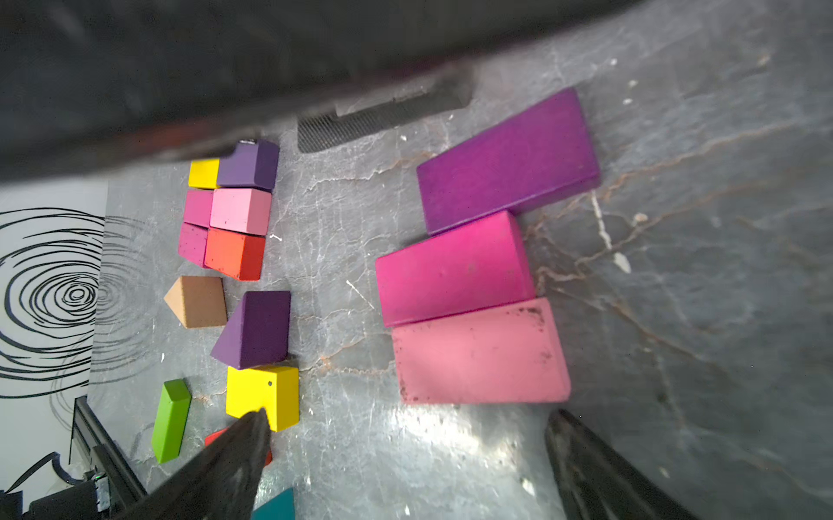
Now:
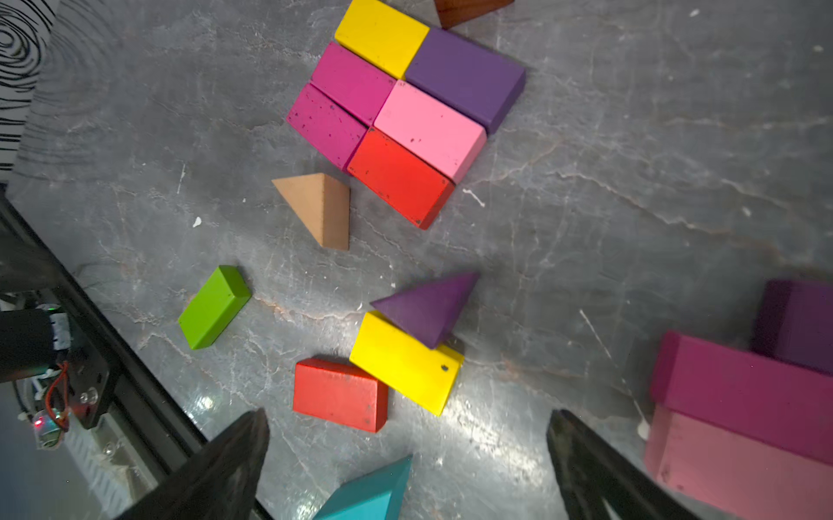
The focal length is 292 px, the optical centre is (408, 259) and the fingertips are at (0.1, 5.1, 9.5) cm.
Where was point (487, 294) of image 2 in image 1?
[298, 306]
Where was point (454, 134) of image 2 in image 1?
[241, 203]
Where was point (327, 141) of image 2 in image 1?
[194, 252]
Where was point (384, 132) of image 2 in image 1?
[214, 227]
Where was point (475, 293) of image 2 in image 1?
[292, 309]
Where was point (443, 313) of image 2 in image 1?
[238, 333]
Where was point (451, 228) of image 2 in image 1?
[271, 268]
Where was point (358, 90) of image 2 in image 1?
[201, 209]
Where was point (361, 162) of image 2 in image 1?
[208, 255]
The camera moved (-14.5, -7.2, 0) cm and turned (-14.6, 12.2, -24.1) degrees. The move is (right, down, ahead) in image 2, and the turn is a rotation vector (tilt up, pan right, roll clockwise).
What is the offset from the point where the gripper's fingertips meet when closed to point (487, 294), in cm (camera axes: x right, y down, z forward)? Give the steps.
In image 1: (298, 306)
Lens distortion: small
Corrected for the turn = (298, 306) rotated by (14.6, -12.2, 24.1) degrees = (224, 164)
Shift in x = 224 - 487 = -263 px
Pixels from centre = 224 - 408 = -184 px
Depth = (focal length * move right - pixels from centre * move ahead) / shift = (292 * (-14.5) - (-184) * 0) / (-263) = (-4234 - 0) / (-263) = -4234 / (-263) = 16.1 cm
Right of the camera = (x - centre x) * depth / focal length = (487 - 408) * 16.1 / 292 = 4.4 cm
Down from the camera = (y - centre y) * depth / focal length = (294 - 259) * 16.1 / 292 = 1.9 cm
From the fingertips = (right, down, depth) - fingertips = (4.4, 1.9, 16.1) - (0.1, 5.1, 9.5) = (4.3, -3.2, 6.6) cm
Is that point where the fingertips would close? no
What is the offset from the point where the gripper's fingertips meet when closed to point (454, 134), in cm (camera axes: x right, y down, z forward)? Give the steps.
In image 1: (241, 203)
Lens distortion: small
Corrected for the turn = (241, 203) rotated by (14.6, -12.2, 24.1) degrees = (186, 2)
Shift in x = 186 - 454 = -268 px
Pixels from centre = 186 - 408 = -222 px
Depth = (focal length * move right - pixels from centre * move ahead) / shift = (292 * (-14.5) - (-222) * 0) / (-268) = (-4234 - 0) / (-268) = -4234 / (-268) = 15.8 cm
Right of the camera: about 2.5 cm
Down from the camera: about -6.3 cm
From the fingertips = (right, down, depth) - fingertips = (2.5, -6.3, 15.8) - (0.1, 5.1, 9.5) = (2.4, -11.4, 6.3) cm
Is that point where the fingertips would close? no
